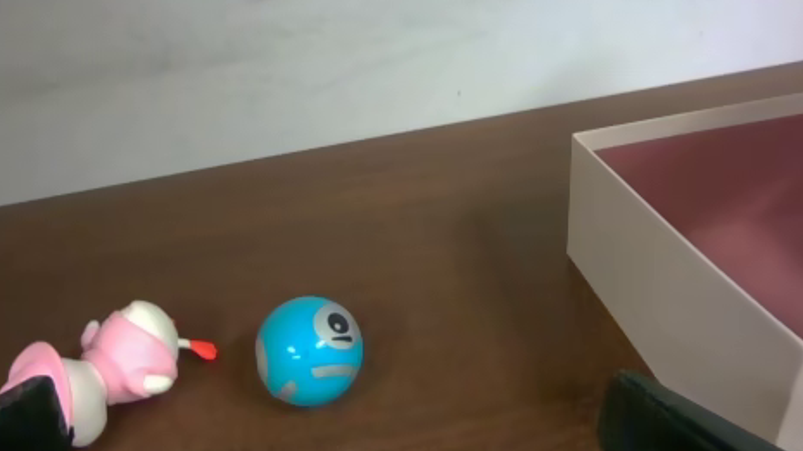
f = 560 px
If this photo were flipped left-to-right, would the pink toy be to the right or left of the blue ball?
Answer: right
If a push sent the blue ball sliding away from the pink toy, which direction would it head from the camera's viewpoint, left or right?
Answer: right
